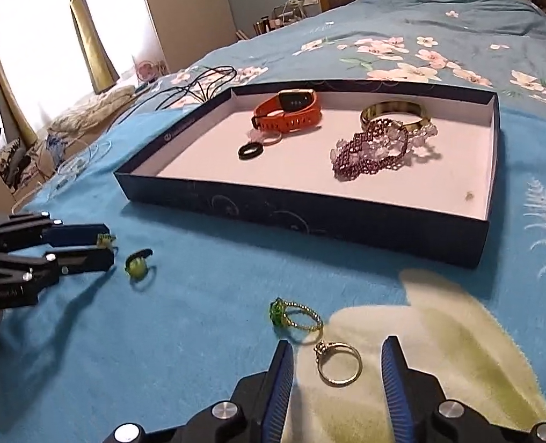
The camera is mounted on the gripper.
Camera-to-point at (145, 47) range? I need it in inches. Roughly is fine. Answer in JSON.
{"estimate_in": 90}

How far apart are the point at (96, 295) and the point at (523, 267) in real space, point to point? I need it in inches. Roughly is fine. Answer in JSON.
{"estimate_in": 11}

In three-dimensional space, how far apart are the point at (145, 47) and the point at (79, 115)? I need it in inches. Roughly is fine. Answer in JSON.
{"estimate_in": 32}

Which of the point at (383, 218) and the point at (96, 295) is the camera farther from? Answer in JSON.
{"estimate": "point at (96, 295)"}

I'd like the distance from the camera to the point at (348, 84). I need it in inches. Roughly is fine. Answer in JSON.
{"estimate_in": 12}

